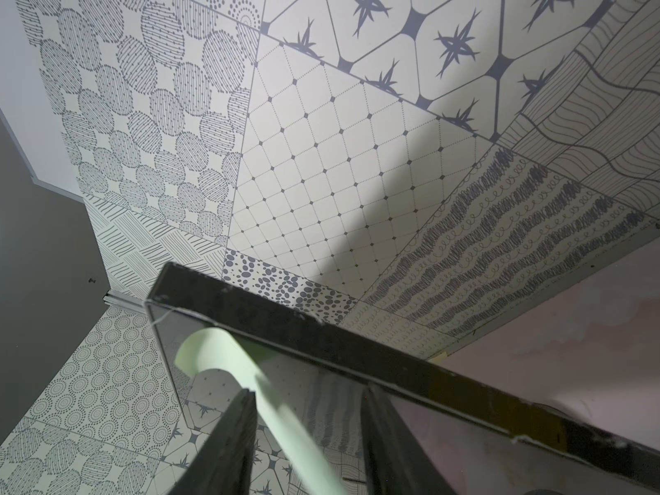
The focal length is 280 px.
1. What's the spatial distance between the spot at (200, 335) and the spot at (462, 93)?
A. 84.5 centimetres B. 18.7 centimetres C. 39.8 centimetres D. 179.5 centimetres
C.
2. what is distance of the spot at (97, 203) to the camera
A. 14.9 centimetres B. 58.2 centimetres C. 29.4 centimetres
B.
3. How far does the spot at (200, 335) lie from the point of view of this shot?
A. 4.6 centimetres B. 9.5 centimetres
B.
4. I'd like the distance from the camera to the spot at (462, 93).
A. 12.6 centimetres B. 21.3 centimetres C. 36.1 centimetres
C.
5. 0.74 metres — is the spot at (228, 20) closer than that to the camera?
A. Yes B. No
A.
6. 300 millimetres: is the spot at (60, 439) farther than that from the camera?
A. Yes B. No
A.
